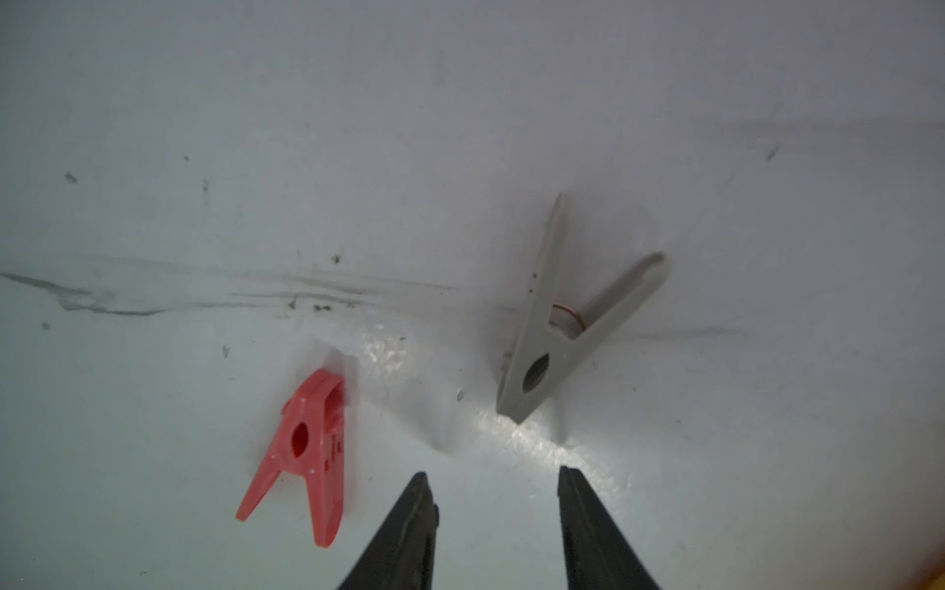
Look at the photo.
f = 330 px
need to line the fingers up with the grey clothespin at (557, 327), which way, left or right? right
